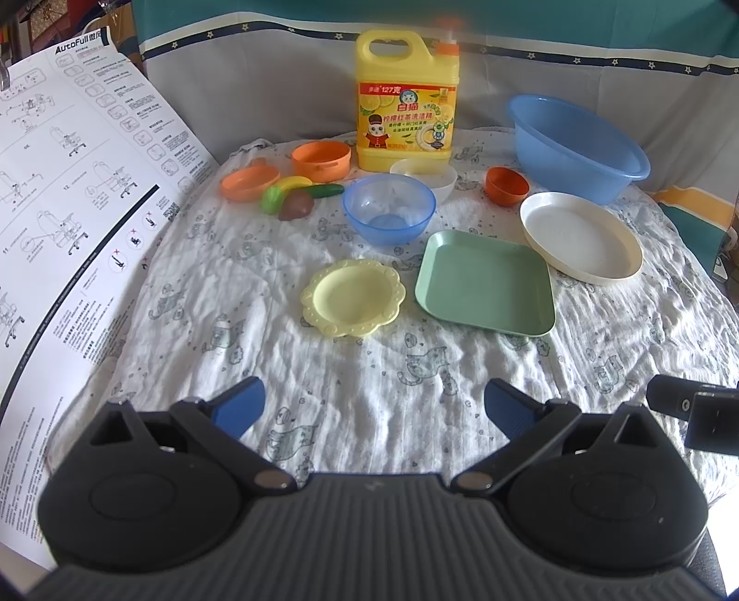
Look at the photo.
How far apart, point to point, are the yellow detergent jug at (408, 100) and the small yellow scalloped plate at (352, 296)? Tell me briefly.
About 30.2 centimetres, straight-line.
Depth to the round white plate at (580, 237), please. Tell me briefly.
Looks like 40.9 centimetres.
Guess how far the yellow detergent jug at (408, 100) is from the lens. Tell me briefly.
That's 42.8 centimetres.
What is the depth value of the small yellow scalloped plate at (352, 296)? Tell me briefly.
I'd estimate 33.2 centimetres.
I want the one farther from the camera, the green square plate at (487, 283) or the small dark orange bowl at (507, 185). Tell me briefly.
The small dark orange bowl is farther.
